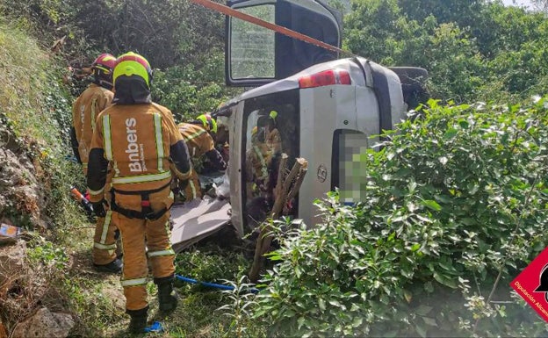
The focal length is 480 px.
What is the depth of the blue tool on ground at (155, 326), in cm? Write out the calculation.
Opposite edges: (144, 329), (163, 328)
True size ~ 13.1 cm
Size in pixels = sqrt((163 - 144)**2 + (329 - 328)**2) = 19 px
Distance from the camera = focal length * true size / size in pixels = 480 * 13.1 / 19 = 330.9 cm
